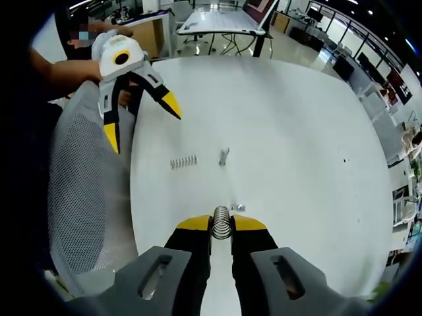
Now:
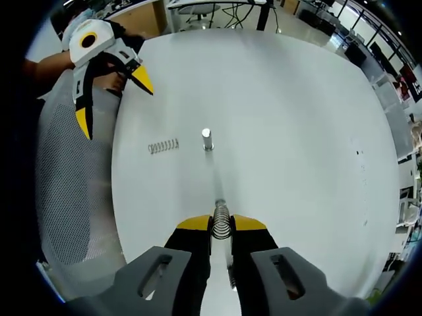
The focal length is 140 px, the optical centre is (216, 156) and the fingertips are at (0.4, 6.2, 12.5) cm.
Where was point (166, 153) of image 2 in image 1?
[185, 168]
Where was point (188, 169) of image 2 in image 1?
[207, 181]
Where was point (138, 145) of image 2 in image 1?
[159, 160]
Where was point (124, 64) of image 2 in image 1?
[153, 87]
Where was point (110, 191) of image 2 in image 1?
[129, 204]
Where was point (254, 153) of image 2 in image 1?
[258, 166]
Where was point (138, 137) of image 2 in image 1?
[158, 153]
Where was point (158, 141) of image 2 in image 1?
[179, 157]
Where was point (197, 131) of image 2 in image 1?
[212, 148]
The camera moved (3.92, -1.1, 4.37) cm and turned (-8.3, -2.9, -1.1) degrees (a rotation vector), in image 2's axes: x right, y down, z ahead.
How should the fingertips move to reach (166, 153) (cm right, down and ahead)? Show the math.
Same point in image 1: (185, 168)
Lens distortion: too large to triangulate
Depth by eye ≈ 22.1 cm
Right of the camera ≈ -8.3 cm
Down from the camera ≈ -0.4 cm
From the fingertips = (right, down, depth) - fingertips = (-8.3, -0.4, 22.1) - (0.4, 6.2, 12.5) = (-8.7, -6.6, 9.6) cm
Is that point where the fingertips would close? no
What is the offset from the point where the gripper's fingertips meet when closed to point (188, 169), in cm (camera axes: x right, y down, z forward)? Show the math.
Same point in image 1: (207, 181)
Lens distortion: small
With the camera's turn undone = (207, 181) rotated by (8.3, 2.9, 1.1) degrees = (214, 160)
Parallax in x = 214 - 188 = 26 px
Pixels from centre = 214 - 216 = -2 px
Depth = (focal length × move right - pixels from centre × move ahead) / parallax = (140 × 3.92 - (-2) × 4.37) / 26 = (548.8 - (-8.74)) / 26 = 557.54 / 26 = 21.4 cm
Right of the camera = (x - centre x) × depth / focal length = (188 - 216) × 21.4 / 140 = -4.3 cm
Down from the camera = (y - centre y) × depth / focal length = (169 - 156) × 21.4 / 140 = 2.0 cm
From the fingertips = (right, down, depth) - fingertips = (-4.3, 2.0, 21.4) - (0.4, 6.2, 12.5) = (-4.7, -4.2, 8.9) cm
Is that point where the fingertips would close? no
